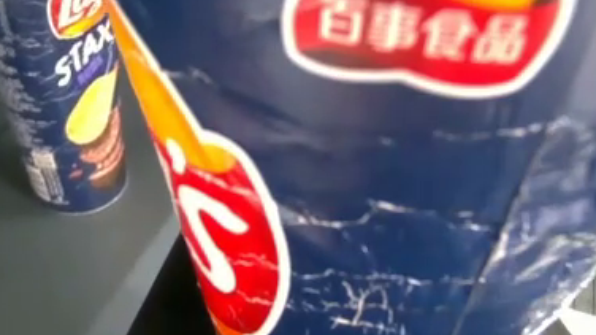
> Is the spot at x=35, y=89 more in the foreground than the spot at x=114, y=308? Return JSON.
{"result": true}
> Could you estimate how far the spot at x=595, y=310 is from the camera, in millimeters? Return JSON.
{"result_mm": 383}
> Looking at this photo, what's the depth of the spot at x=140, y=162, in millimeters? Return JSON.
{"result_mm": 390}
